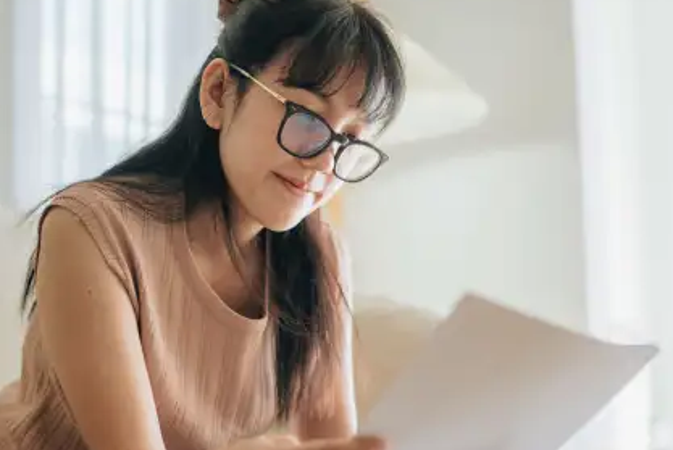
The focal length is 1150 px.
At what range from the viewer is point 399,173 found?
2.63 meters

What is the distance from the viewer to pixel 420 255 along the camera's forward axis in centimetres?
258

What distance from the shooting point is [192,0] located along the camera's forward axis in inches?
99.7

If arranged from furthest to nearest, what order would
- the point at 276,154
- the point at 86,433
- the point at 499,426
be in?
the point at 276,154, the point at 86,433, the point at 499,426

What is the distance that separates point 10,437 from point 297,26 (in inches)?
18.8

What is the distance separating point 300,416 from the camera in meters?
1.24

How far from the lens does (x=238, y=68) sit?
1.15 m

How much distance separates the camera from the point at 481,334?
25.6 inches

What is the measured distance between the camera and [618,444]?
2.41 metres

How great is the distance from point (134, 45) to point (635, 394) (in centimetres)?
131

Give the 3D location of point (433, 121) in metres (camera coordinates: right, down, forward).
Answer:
(0.21, -0.23, 2.53)

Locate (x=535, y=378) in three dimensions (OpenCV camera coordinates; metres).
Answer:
(0.12, 0.10, 0.71)

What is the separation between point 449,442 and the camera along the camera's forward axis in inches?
28.1

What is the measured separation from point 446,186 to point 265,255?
1355 mm

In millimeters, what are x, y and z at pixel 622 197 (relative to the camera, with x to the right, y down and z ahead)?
(666, -64, 2659)

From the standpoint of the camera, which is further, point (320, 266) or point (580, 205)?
point (580, 205)

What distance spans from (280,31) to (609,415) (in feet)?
4.96

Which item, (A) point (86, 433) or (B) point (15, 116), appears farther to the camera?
(B) point (15, 116)

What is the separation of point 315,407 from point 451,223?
135 cm

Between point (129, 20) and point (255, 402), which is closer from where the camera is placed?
point (255, 402)

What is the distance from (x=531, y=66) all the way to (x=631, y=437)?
0.84 meters

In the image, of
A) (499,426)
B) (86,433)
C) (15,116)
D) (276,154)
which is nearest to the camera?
(499,426)

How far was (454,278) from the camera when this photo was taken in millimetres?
2524
